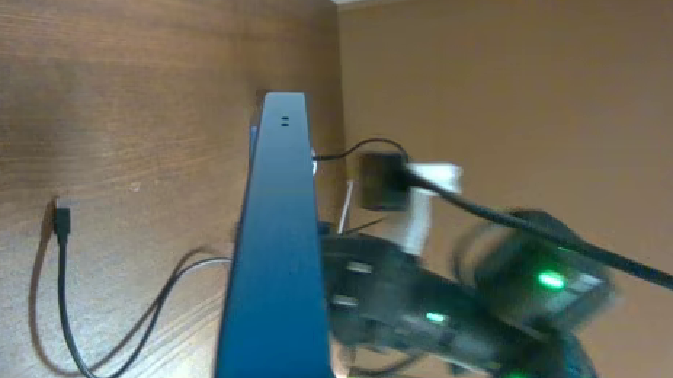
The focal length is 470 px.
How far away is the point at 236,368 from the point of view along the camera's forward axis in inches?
2.99

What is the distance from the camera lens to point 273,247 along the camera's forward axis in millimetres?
102

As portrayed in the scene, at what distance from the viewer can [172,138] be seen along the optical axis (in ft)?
1.46

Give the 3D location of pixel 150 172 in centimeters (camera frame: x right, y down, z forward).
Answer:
(-16.9, -1.5, 41.4)

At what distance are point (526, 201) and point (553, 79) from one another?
22.4 centimetres

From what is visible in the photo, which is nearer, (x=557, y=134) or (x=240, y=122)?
(x=240, y=122)

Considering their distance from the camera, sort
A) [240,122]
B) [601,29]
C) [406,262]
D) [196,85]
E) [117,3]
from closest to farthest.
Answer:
[406,262]
[117,3]
[196,85]
[240,122]
[601,29]

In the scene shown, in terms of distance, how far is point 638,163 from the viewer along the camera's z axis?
867mm

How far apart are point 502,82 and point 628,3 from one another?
0.22 m

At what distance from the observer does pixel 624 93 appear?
858mm

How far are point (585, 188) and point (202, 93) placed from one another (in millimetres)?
717

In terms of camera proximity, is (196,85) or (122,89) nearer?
(122,89)

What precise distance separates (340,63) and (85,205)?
737 millimetres

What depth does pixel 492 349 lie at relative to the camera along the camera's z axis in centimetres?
33.7

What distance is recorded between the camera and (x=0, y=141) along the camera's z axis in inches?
10.87

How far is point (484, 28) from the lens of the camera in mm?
906

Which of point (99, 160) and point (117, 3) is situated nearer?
point (99, 160)

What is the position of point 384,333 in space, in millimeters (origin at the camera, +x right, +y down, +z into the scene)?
(29, 88, 289)

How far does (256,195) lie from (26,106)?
26.1cm

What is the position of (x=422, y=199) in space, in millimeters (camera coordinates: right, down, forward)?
(58, 8, 334)

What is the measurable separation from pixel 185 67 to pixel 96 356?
0.28m

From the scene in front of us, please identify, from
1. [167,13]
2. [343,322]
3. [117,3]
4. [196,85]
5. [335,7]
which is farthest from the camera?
[335,7]

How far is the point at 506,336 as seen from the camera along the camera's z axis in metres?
0.34
